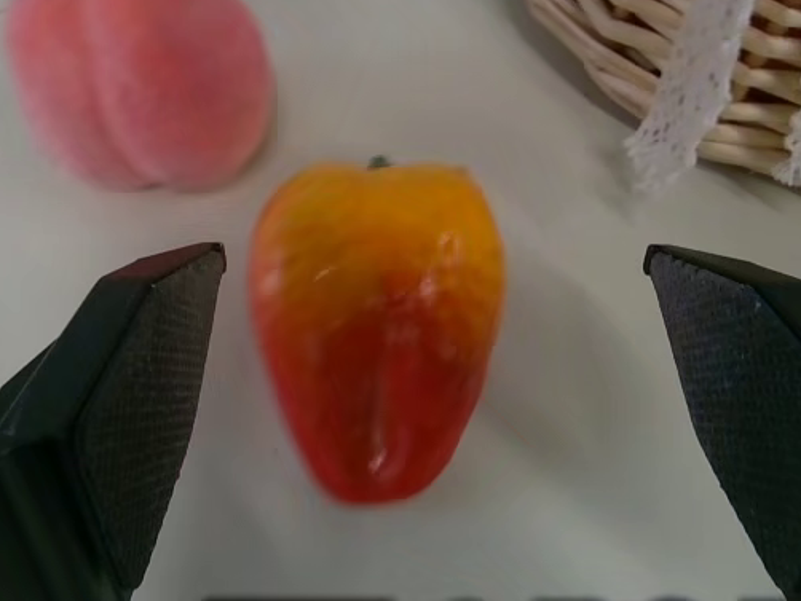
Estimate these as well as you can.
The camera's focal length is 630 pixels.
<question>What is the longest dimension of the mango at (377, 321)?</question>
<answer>67 mm</answer>
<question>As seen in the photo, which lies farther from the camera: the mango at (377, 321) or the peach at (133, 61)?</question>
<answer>the peach</answer>
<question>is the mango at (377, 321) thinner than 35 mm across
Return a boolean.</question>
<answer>false</answer>
